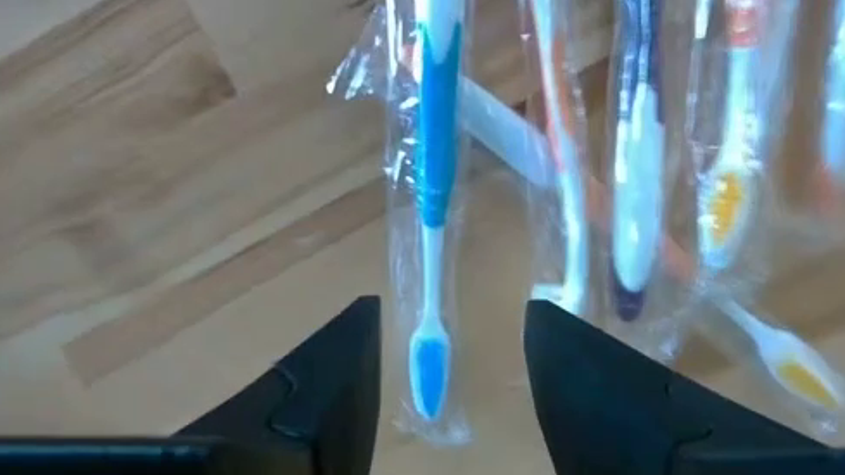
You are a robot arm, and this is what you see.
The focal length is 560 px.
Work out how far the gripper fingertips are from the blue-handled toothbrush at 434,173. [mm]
70
